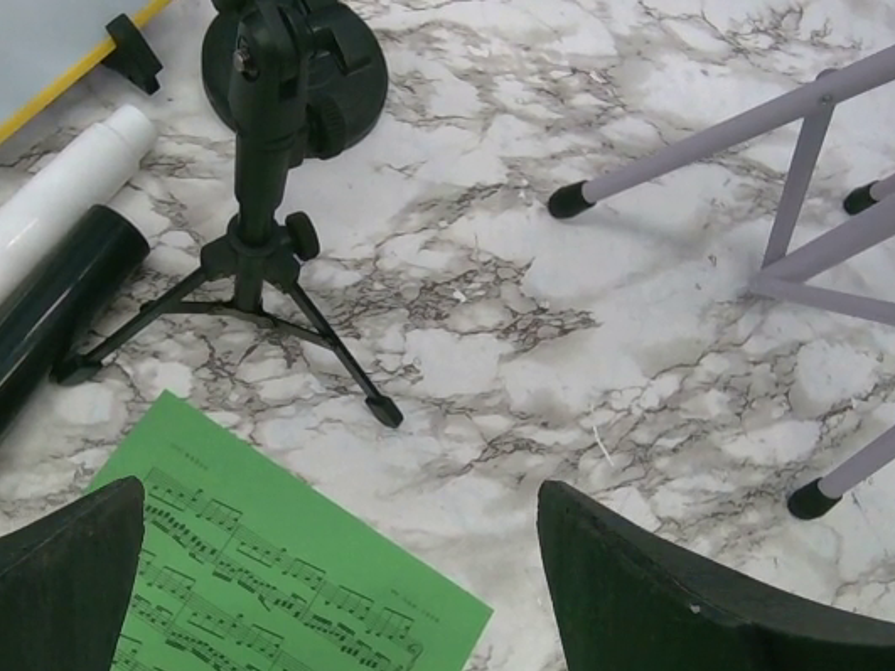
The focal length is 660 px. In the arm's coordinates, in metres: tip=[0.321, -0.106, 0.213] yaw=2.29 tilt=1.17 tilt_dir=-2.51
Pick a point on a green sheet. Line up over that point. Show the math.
Green sheet: at (290, 658)
Where the gripper would land: (275, 557)
Gap right in the image ≈ 0.009 m
Gap up in the image ≈ -0.048 m
Image right, in the arm's axes = (cos(yaw), sin(yaw)) = (cos(2.29), sin(2.29)) = (-0.659, 0.752)
Image up, in the arm's axes = (-sin(yaw), cos(yaw)) = (-0.752, -0.659)
Move = gap right * image right + gap up * image up = 0.009 * (-0.659, 0.752) + (-0.048) * (-0.752, -0.659) = (0.030, 0.038) m
New position = tip + move = (0.321, -0.106) + (0.030, 0.038) = (0.351, -0.068) m
Length of the move = sqrt(0.030^2 + 0.038^2) = 0.048 m
Lined up to begin with (within 0.02 m)? 0.048 >= 0.02, so no
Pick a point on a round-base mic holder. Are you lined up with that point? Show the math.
Round-base mic holder: at (336, 122)
Where the gripper would land: (275, 557)
Gap right in the image ≈ 0.004 m
Gap up in the image ≈ 0.135 m
Image right, in the arm's axes = (cos(yaw), sin(yaw)) = (cos(2.29), sin(2.29)) = (-0.659, 0.752)
Image up, in the arm's axes = (-sin(yaw), cos(yaw)) = (-0.752, -0.659)
Move = gap right * image right + gap up * image up = 0.004 * (-0.659, 0.752) + 0.135 * (-0.752, -0.659) = (-0.104, -0.086) m
New position = tip + move = (0.321, -0.106) + (-0.104, -0.086) = (0.217, -0.192) m
Length of the move = sqrt((-0.104)^2 + (-0.086)^2) = 0.135 m
Lined up (within 0.02 m)? 0.135 >= 0.02, so no
